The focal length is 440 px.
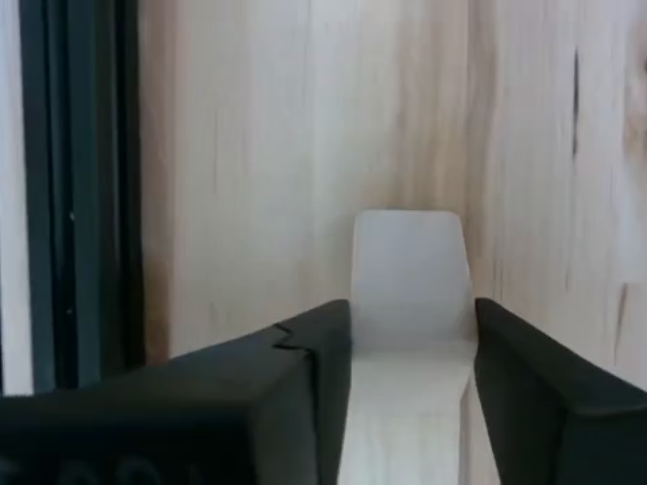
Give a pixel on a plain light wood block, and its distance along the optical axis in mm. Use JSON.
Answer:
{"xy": [406, 291], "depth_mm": 97}

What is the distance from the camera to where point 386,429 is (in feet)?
0.41

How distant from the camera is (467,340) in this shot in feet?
0.30

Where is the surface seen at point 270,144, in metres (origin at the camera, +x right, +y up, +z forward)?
(-0.015, 0.027, 0.125)

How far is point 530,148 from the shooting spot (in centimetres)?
11.4

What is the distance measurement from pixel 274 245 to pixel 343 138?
36 mm

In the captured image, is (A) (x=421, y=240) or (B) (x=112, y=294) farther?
(B) (x=112, y=294)

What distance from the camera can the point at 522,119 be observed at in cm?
11.4

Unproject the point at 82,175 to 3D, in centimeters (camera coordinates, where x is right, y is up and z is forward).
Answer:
(-6.1, 1.7, 11.8)

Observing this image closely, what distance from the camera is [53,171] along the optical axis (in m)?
0.12

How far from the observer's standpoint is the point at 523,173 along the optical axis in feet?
0.38

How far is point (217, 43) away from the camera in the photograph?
125 millimetres

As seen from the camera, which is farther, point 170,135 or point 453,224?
point 170,135

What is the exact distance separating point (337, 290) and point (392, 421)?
1.61 inches

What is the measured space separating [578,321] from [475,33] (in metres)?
0.08

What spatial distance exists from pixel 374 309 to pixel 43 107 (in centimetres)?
9.7

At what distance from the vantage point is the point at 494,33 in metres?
0.11
